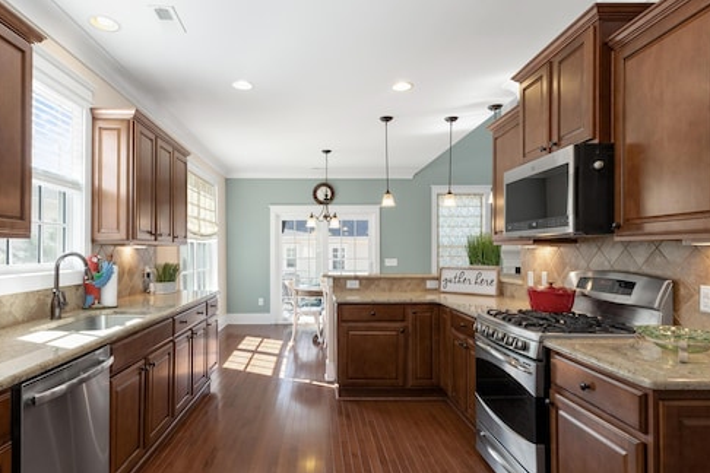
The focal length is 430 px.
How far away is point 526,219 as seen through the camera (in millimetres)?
2780

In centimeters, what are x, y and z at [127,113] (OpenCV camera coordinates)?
(-164, -89, 299)

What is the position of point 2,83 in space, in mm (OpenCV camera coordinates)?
(-1490, -644, 1708)

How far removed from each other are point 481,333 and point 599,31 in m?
1.71

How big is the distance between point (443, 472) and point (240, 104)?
3.58 meters

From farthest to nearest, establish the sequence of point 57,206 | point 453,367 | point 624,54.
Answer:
point 453,367 > point 57,206 > point 624,54

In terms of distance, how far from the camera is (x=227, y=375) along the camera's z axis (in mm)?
4271

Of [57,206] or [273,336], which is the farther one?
[273,336]

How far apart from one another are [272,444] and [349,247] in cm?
507

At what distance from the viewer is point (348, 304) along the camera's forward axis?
3643 mm

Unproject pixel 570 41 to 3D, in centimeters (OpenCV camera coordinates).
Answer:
(112, -102, 241)

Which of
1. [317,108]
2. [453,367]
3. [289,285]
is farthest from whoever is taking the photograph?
[289,285]

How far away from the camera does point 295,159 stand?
269 inches

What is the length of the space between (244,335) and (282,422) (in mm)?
3368

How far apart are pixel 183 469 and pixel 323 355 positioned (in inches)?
111

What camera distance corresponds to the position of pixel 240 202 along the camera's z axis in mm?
7429

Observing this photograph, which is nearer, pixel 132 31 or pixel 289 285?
pixel 132 31

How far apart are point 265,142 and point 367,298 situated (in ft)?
9.75

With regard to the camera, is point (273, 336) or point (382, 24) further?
point (273, 336)

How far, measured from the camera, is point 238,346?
18.3ft

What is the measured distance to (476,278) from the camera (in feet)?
12.9

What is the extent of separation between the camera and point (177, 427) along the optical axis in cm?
293

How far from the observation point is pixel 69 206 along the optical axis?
9.24ft
